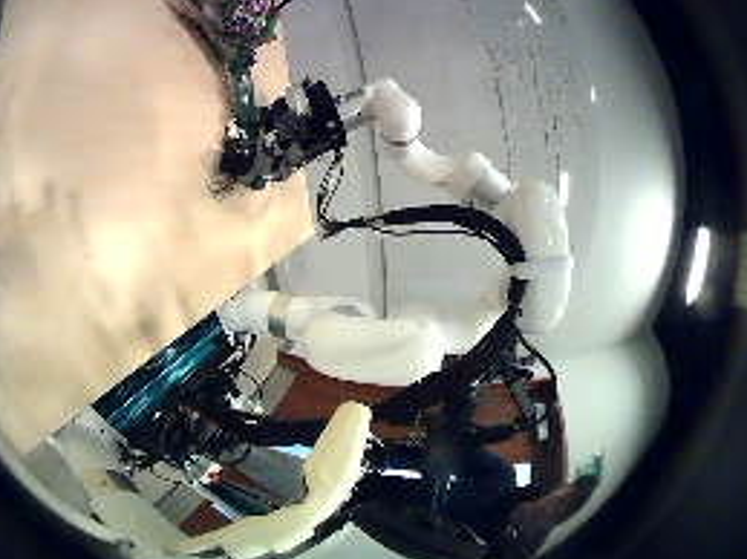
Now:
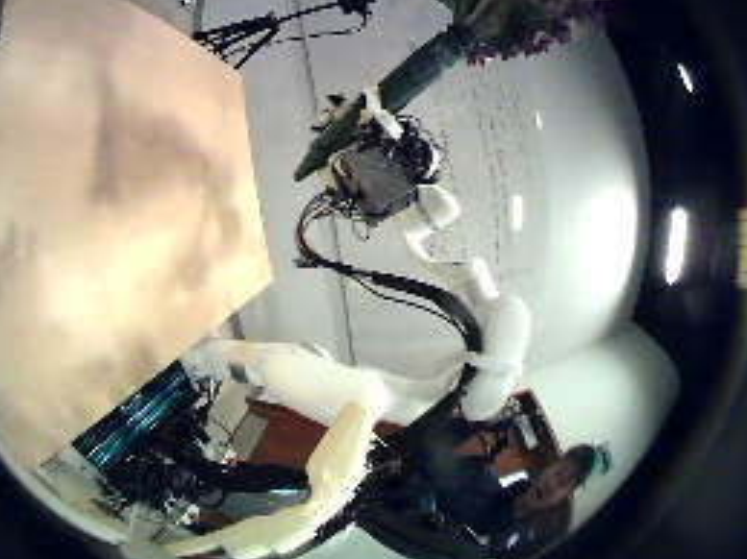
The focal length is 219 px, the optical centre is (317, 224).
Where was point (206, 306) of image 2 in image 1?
[242, 262]
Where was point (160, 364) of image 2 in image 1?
[191, 323]
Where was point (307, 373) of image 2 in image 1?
[348, 341]
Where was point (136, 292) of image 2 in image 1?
[168, 248]
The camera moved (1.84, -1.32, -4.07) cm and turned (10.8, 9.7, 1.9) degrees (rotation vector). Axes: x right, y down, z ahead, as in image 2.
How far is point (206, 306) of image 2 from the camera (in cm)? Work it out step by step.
Match in image 1: (242, 262)
Lens distortion: too large to triangulate
Depth ≈ 43.3 cm
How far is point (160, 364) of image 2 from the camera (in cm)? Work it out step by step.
Match in image 1: (191, 323)
Lens distortion: too large to triangulate
Depth ≈ 28.6 cm
